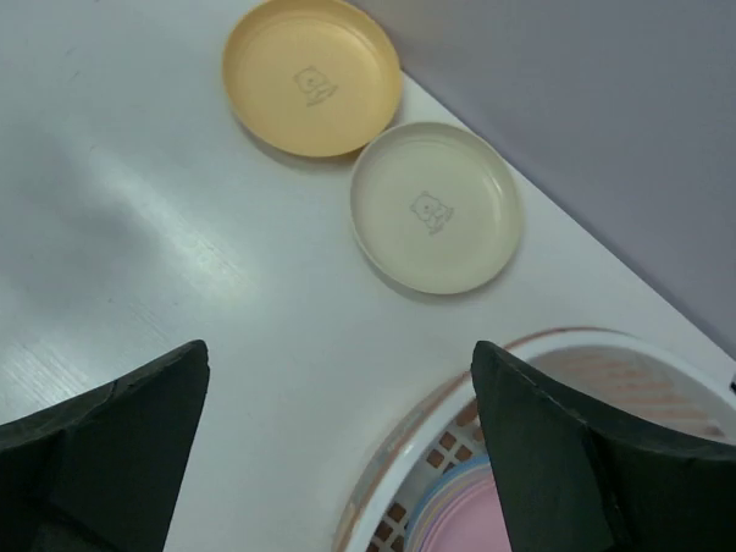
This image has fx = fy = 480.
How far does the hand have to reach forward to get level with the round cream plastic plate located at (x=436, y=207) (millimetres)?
334 millimetres
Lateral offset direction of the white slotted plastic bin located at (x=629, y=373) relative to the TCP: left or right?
right
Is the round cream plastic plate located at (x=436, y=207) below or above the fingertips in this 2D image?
above
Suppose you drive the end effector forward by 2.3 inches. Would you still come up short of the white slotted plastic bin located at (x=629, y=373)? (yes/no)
yes
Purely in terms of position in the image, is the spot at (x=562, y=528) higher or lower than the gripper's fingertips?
lower
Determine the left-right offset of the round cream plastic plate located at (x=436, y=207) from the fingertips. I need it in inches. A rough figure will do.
right 4 inches
